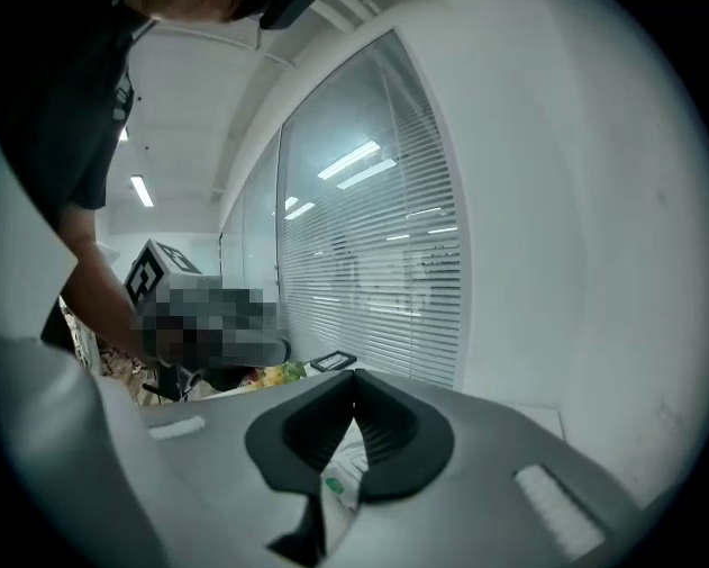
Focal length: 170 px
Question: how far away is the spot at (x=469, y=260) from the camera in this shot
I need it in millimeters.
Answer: 407 mm.

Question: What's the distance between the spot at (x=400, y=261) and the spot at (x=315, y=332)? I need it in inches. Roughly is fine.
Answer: 25 in.

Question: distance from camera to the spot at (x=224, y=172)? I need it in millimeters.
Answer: 2974 mm.

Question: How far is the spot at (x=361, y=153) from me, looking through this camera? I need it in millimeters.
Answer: 626 mm.

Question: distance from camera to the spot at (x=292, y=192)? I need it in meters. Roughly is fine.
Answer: 1.01 m.

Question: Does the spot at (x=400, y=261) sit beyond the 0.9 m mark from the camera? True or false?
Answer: False.

